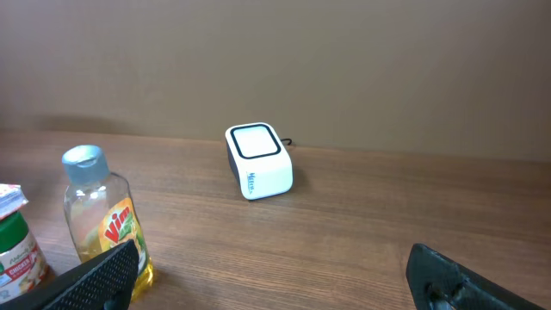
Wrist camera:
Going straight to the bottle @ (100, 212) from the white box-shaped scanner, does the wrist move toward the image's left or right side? left
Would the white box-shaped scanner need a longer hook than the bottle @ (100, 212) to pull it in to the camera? yes
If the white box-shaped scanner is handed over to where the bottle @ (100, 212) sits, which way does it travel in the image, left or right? left
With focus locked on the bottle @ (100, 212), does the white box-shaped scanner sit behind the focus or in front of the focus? behind the focus
